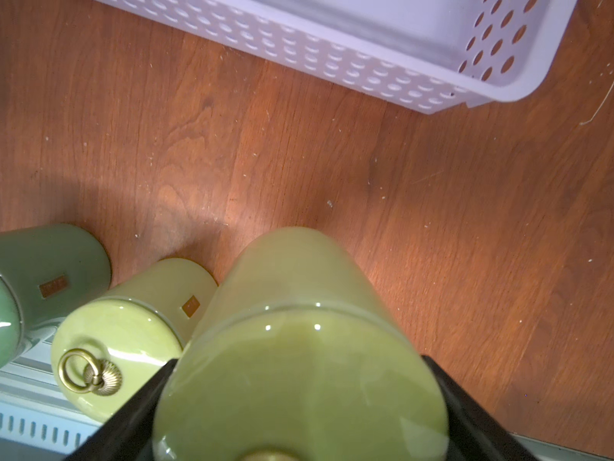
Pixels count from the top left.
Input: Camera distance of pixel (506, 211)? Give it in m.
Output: about 0.228 m
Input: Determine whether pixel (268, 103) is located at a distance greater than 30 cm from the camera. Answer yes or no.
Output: no
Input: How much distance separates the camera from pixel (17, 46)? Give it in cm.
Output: about 19.3 cm
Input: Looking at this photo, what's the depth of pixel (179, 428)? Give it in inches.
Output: about 2.4 in
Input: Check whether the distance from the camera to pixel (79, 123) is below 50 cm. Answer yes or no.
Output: yes
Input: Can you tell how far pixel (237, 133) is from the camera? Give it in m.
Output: about 0.210 m
